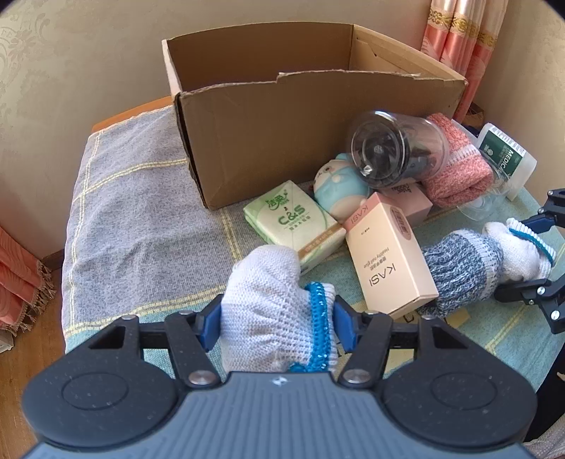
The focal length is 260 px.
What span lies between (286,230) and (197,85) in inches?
10.44

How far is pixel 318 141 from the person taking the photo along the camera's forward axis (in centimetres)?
19.4

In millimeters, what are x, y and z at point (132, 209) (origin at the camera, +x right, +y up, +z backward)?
(-132, 26, -210)

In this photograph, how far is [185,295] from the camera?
173mm

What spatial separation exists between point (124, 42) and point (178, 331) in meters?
0.621

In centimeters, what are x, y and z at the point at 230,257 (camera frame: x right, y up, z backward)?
(-3.7, -1.5, -19.2)

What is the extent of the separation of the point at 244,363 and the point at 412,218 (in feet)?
0.529

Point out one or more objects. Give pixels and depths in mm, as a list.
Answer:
- white glove (272,308): 120 mm
- box (268,127): 166 mm

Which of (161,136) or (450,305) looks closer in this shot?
(450,305)

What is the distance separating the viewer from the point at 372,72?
15.2 cm

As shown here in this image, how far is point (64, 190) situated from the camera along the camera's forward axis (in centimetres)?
56.9

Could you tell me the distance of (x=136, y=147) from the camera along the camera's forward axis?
0.260m

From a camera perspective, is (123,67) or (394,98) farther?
(123,67)

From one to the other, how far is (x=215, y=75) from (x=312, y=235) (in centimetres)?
27.5

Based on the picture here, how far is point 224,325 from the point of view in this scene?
119mm

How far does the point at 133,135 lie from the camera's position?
281mm

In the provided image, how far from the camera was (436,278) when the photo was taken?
14.2cm

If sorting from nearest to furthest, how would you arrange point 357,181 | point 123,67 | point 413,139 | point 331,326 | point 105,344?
1. point 105,344
2. point 331,326
3. point 413,139
4. point 357,181
5. point 123,67
